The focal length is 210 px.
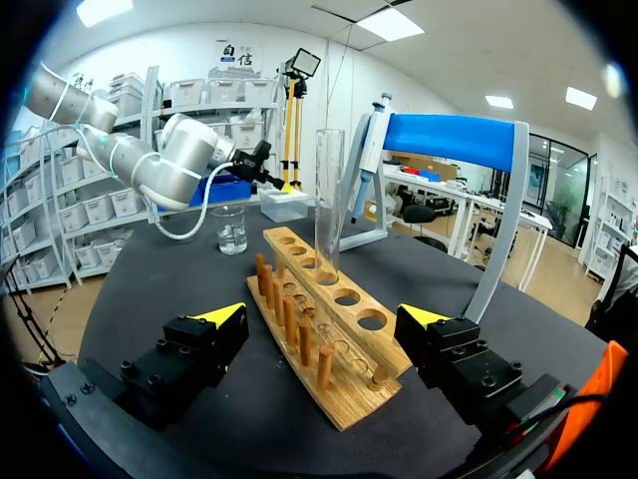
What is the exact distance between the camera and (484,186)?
4.322 meters

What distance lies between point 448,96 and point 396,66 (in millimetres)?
1792

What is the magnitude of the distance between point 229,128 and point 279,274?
5.264 feet

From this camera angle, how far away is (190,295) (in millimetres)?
260

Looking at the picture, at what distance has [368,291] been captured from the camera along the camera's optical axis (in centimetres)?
30.0

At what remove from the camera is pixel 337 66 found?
2200 millimetres

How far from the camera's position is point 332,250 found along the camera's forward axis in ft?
0.560

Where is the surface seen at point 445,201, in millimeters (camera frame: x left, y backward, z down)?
(-2170, -3276, -568)

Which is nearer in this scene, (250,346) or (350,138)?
(250,346)

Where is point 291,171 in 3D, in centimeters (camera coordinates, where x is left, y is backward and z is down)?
(34.0, -216.8, -66.0)

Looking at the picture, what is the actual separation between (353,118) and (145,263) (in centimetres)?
299.4

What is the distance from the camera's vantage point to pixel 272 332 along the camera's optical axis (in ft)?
0.685

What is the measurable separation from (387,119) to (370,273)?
0.259m

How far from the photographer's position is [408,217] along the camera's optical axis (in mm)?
1467

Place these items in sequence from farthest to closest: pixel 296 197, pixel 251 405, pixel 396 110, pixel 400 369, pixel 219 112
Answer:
pixel 396 110, pixel 219 112, pixel 296 197, pixel 251 405, pixel 400 369

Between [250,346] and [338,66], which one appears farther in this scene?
[338,66]

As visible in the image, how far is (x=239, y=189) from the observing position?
1634mm

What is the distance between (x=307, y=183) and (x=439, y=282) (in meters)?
2.455

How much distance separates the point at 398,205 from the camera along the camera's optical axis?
300.7 centimetres

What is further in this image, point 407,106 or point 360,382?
point 407,106

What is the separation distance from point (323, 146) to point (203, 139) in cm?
31.0

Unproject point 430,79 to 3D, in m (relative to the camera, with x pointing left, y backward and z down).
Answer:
(-2.031, -2.816, -2.919)

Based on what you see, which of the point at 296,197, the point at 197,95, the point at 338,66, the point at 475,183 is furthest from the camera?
the point at 475,183
